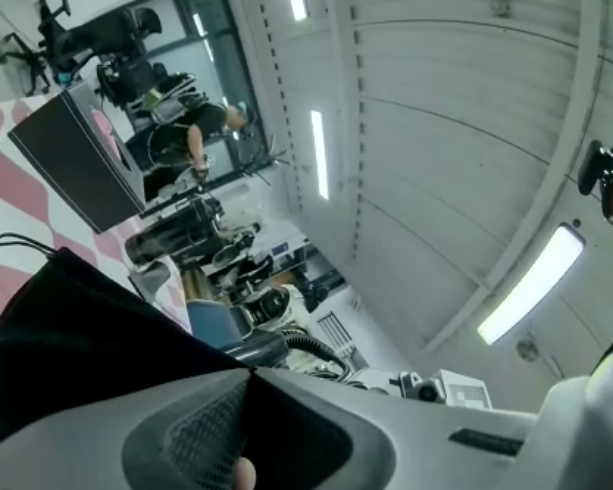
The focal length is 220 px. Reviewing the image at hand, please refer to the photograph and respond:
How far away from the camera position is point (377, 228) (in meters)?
3.135

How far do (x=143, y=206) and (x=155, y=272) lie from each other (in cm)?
14.0

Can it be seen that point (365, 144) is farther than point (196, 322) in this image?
Yes

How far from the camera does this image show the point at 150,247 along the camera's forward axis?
14.34 inches

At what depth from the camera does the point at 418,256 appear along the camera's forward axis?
103.92 inches

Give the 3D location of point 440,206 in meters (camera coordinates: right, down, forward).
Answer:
(1.307, -0.372, 2.113)

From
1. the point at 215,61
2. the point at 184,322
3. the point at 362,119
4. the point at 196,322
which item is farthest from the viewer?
the point at 215,61

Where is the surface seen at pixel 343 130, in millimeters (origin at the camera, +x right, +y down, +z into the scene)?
(463, -1320, 2503)

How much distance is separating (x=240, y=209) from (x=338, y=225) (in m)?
1.773

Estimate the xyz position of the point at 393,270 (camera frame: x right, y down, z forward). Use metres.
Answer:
(1.225, 0.339, 3.154)

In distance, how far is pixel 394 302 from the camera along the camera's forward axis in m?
3.371

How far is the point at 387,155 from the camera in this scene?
2410mm

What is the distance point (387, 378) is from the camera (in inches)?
7.96

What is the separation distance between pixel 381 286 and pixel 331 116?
8.456 ft

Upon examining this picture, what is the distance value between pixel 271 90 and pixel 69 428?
4.385 meters

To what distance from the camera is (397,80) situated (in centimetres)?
181.3

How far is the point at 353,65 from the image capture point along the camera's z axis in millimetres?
2029

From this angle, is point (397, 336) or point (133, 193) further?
point (397, 336)

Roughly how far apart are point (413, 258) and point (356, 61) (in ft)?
7.411

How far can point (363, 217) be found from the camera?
3269 millimetres

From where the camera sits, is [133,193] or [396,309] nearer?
[133,193]

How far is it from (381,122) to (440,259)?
1.549 meters

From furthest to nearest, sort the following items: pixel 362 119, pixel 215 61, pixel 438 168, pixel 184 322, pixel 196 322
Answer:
1. pixel 215 61
2. pixel 362 119
3. pixel 438 168
4. pixel 196 322
5. pixel 184 322
